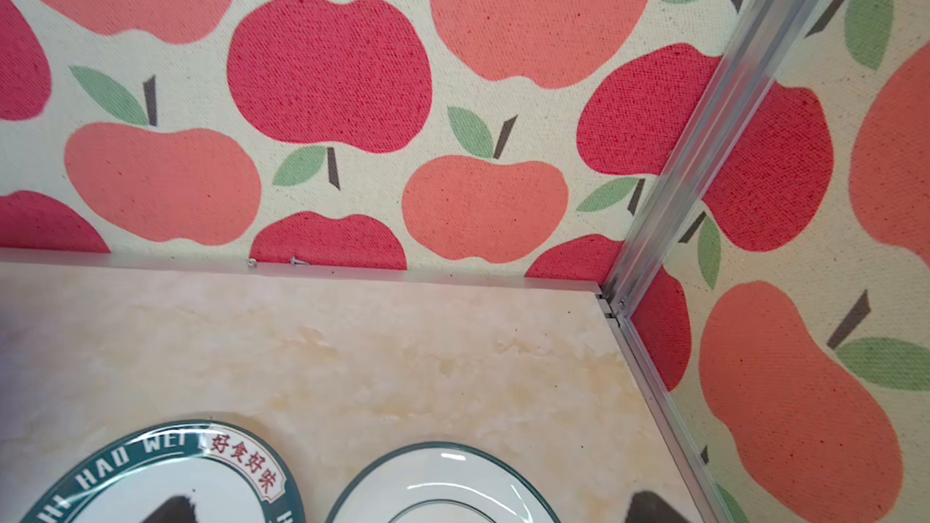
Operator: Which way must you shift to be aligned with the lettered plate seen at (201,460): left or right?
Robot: Left.
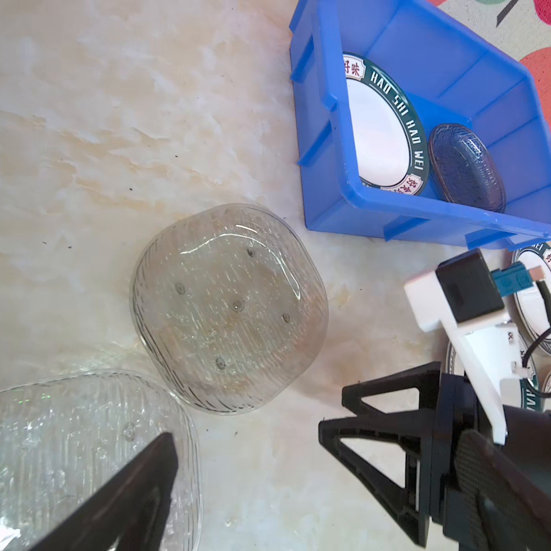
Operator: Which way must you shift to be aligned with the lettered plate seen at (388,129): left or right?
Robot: Right.
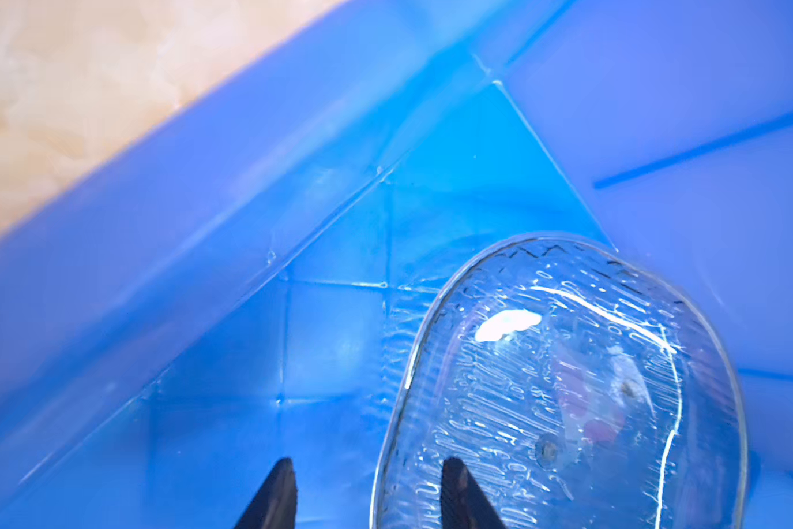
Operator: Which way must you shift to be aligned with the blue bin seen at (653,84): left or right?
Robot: Right.
